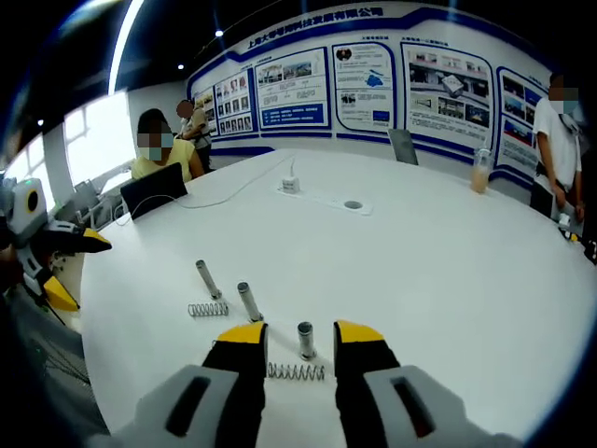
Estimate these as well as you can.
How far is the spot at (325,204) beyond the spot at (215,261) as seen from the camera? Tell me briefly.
The gap is 15.1 cm.

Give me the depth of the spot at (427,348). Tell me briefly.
Roughly 14.9 cm from the viewpoint.

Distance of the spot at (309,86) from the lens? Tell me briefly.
189.7 cm, roughly.

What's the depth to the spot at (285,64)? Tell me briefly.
The depth is 185.8 cm.

